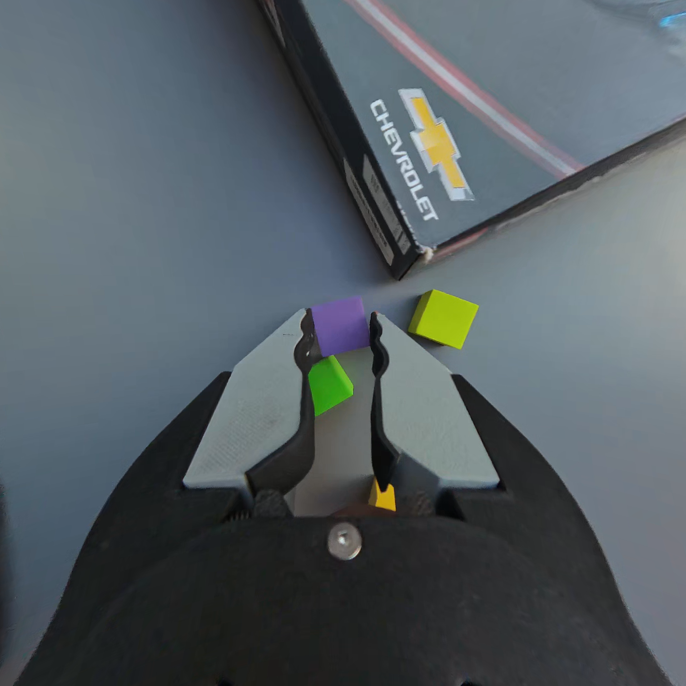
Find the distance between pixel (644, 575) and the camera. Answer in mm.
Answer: 181
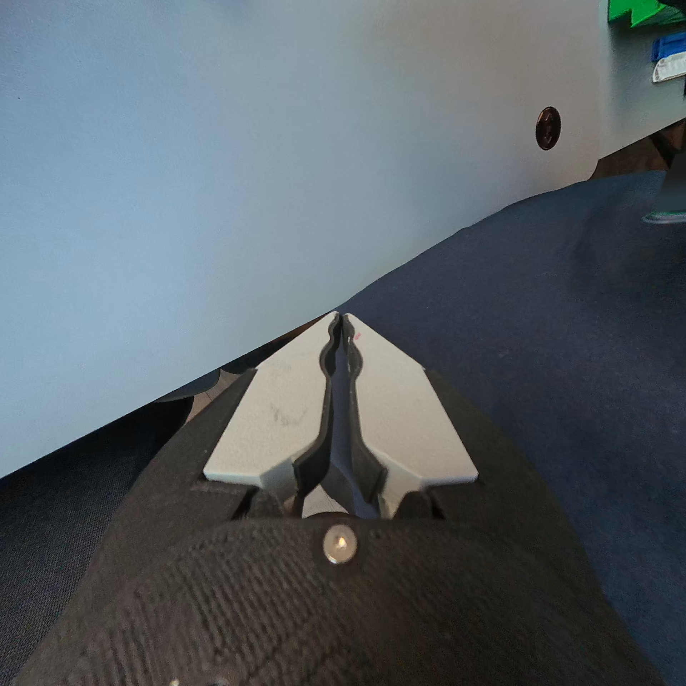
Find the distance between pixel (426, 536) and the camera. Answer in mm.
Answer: 51
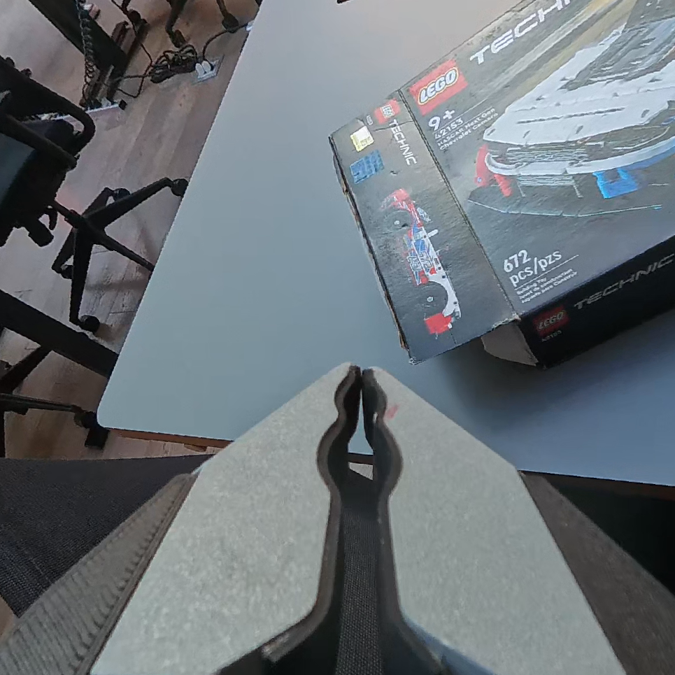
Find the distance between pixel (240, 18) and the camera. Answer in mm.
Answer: 2783
